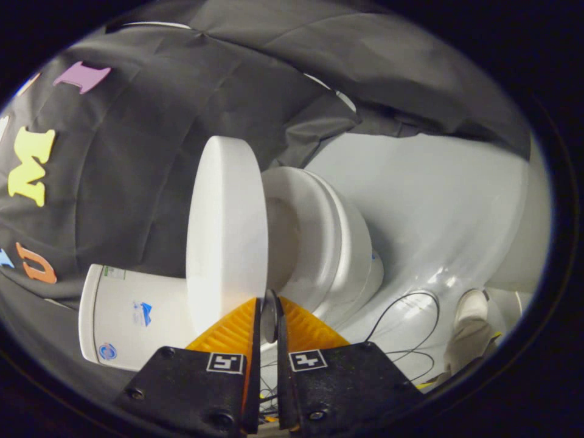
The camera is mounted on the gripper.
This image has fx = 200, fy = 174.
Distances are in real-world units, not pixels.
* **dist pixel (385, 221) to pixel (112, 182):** 44 inches
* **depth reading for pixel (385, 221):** 24 inches
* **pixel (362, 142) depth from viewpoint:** 32 inches
